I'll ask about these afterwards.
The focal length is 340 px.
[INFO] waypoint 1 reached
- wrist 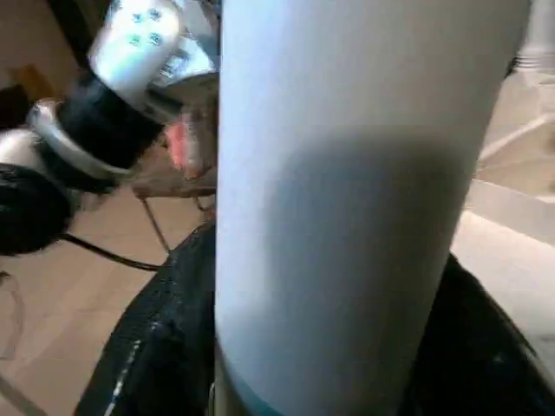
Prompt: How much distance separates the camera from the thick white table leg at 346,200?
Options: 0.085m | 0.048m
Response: 0.048m

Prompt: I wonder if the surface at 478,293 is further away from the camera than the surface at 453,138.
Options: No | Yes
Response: Yes

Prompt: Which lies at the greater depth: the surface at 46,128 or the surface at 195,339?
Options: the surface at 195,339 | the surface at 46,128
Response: the surface at 46,128

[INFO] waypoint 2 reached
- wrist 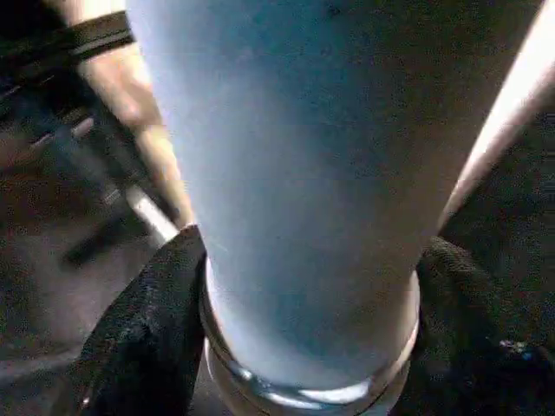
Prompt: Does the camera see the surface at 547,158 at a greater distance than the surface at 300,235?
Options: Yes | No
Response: Yes

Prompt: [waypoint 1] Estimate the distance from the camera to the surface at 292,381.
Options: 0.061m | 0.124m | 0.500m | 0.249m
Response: 0.061m

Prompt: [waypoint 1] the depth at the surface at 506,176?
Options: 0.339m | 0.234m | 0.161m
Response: 0.339m

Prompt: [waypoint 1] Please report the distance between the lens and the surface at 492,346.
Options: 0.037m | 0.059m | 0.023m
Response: 0.059m

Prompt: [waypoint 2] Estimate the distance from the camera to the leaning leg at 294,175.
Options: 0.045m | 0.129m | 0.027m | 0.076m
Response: 0.045m

